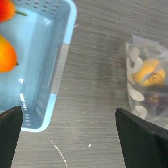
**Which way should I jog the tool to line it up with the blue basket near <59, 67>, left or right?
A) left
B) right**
A

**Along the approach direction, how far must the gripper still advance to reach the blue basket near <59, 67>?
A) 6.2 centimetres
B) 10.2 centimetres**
B

